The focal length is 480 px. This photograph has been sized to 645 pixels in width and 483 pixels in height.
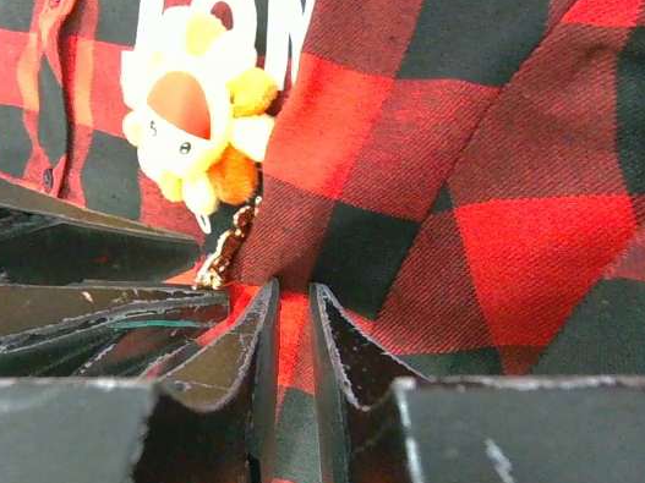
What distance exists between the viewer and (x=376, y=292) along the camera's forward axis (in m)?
0.145

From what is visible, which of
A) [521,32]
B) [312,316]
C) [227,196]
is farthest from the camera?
[227,196]

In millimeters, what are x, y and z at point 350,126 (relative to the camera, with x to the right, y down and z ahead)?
(8, -32, 134)

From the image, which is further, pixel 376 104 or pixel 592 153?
pixel 376 104

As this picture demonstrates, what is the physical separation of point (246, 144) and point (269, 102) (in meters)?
0.015

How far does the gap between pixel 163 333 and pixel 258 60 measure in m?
0.092

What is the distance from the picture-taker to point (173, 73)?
153 mm

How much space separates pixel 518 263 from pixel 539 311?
0.013 metres

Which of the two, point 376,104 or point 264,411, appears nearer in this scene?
point 264,411

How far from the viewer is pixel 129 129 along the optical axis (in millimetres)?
172

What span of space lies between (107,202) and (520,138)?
0.547 feet

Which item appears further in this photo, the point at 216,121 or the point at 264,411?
the point at 216,121

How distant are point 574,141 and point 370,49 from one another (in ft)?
0.188

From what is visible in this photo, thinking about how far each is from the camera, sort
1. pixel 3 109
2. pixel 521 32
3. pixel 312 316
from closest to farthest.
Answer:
pixel 521 32
pixel 312 316
pixel 3 109

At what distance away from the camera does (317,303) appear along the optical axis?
0.125m

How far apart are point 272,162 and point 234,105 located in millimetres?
23

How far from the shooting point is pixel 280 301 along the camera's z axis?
15.5 centimetres

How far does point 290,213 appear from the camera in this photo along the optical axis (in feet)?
0.459

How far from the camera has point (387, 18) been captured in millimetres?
129

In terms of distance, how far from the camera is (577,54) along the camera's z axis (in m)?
0.108

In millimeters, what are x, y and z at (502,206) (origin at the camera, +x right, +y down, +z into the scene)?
(45, -9, 123)

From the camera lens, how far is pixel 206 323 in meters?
0.142

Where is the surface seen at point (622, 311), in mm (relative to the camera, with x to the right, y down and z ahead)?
(65, 15, 107)
